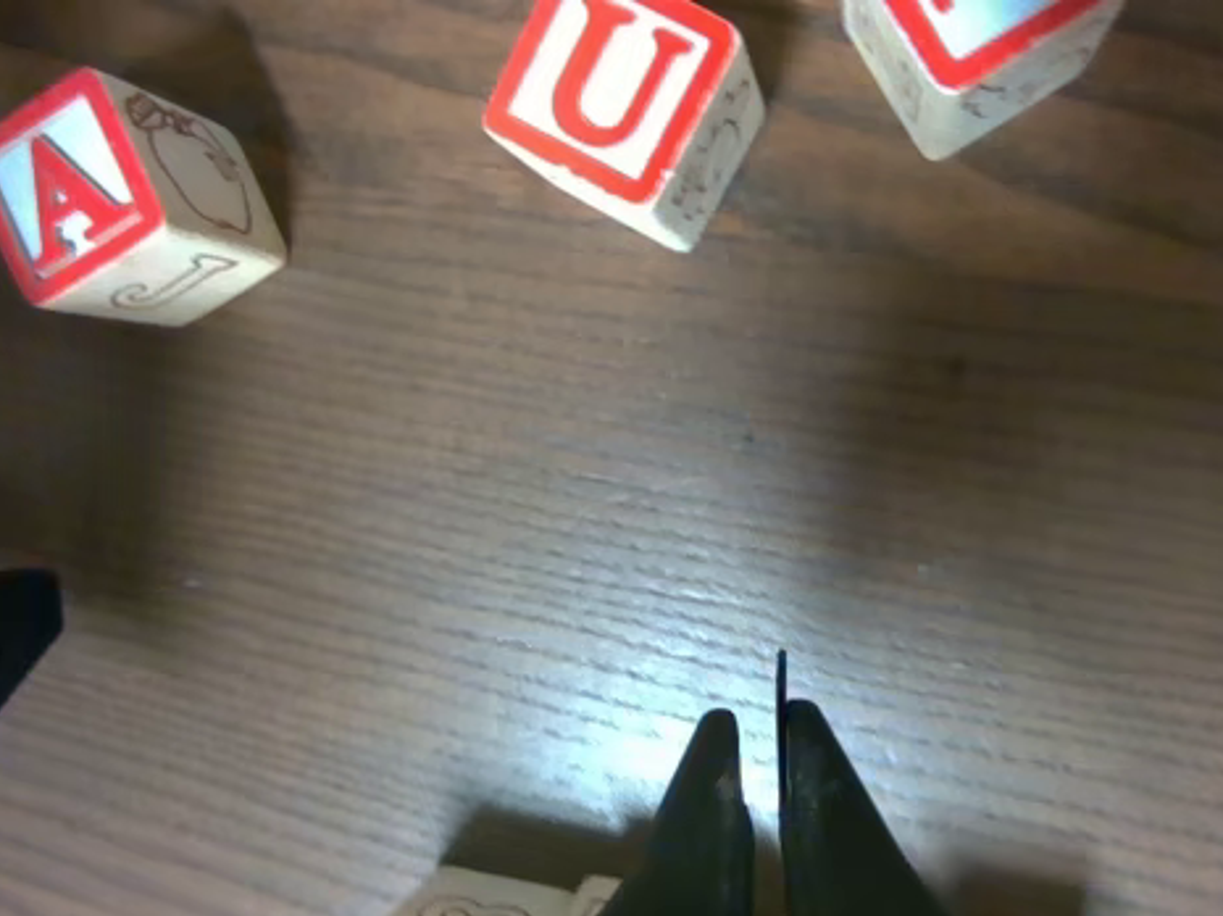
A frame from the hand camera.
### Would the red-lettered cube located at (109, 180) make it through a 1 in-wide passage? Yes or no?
no

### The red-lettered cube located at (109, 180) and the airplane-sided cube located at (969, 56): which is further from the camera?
the red-lettered cube

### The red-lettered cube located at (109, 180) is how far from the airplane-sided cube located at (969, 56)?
approx. 5.2 in

